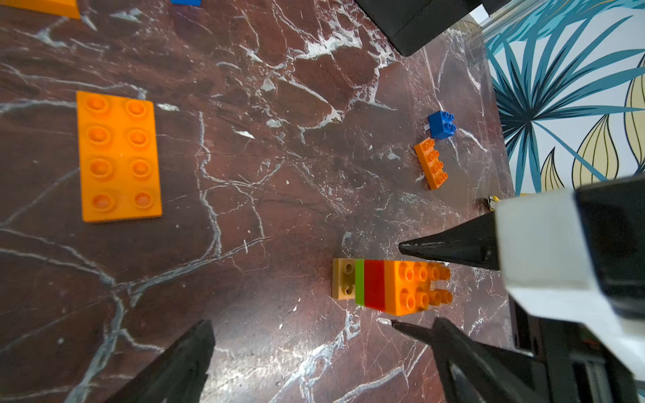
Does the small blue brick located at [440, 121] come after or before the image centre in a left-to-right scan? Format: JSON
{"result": "after"}

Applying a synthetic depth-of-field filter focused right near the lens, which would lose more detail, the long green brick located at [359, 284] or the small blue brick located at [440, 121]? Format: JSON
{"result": "the small blue brick"}

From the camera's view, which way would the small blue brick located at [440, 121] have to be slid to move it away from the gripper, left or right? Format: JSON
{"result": "right"}

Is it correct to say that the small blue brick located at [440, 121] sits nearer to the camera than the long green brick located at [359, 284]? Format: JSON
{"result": "no"}

